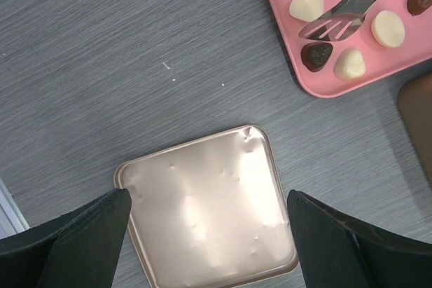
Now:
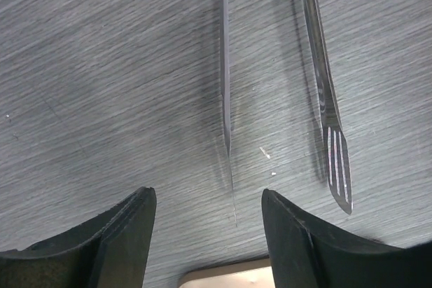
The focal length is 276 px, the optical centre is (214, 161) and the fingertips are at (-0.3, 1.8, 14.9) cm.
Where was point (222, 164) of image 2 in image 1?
[140, 76]
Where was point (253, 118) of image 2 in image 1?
[155, 43]
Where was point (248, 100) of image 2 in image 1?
[151, 32]
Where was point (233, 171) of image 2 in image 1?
[147, 80]
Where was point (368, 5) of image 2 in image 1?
out of view
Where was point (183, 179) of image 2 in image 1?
[116, 89]
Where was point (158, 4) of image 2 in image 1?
out of view
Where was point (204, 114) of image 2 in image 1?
[125, 43]
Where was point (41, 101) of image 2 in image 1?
[25, 43]
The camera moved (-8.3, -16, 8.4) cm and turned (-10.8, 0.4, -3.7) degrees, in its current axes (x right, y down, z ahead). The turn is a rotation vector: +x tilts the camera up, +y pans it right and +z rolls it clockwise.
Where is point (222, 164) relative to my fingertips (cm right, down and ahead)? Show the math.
Same point in image 1: (140, 76)
Lens distortion: small
With the camera's turn undone = (140, 76) rotated by (10.8, -0.4, 3.7) degrees = (140, 9)
Shift in y = 9 - 164 = -155 px
Pixels from centre = 9 - 161 = -152 px
Depth = (focal length * move down - pixels from centre * move ahead) / shift = (276 * (-16) - (-152) * 8.4) / (-155) = (-4416 - (-1276.8)) / (-155) = -3139.2 / (-155) = 20.3 cm
Right of the camera = (x - centre x) * depth / focal length = (222 - 214) * 20.3 / 276 = 0.6 cm
Down from the camera = (y - centre y) * depth / focal length = (164 - 161) * 20.3 / 276 = 0.2 cm
From the fingertips = (right, down, depth) - fingertips = (0.6, 0.2, 20.3) - (-0.3, 1.8, 14.9) = (0.9, -1.6, 5.4) cm
Between the fingers? no
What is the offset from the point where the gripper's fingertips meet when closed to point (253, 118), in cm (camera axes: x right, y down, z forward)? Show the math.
Same point in image 1: (155, 43)
Lens distortion: small
With the camera's turn undone = (155, 43) rotated by (10.8, -0.4, 3.7) degrees = (157, -29)
Shift in y = -29 - 118 = -147 px
Pixels from centre = -29 - 161 = -190 px
Depth = (focal length * move down - pixels from centre * move ahead) / shift = (276 * (-16) - (-190) * 8.4) / (-147) = (-4416 - (-1596)) / (-147) = -2820 / (-147) = 19.2 cm
Right of the camera = (x - centre x) * depth / focal length = (253 - 214) * 19.2 / 276 = 2.7 cm
Down from the camera = (y - centre y) * depth / focal length = (118 - 161) * 19.2 / 276 = -3.0 cm
From the fingertips = (right, down, depth) - fingertips = (2.7, -3.0, 19.2) - (-0.3, 1.8, 14.9) = (3.0, -4.8, 4.3) cm
Between the fingers? no
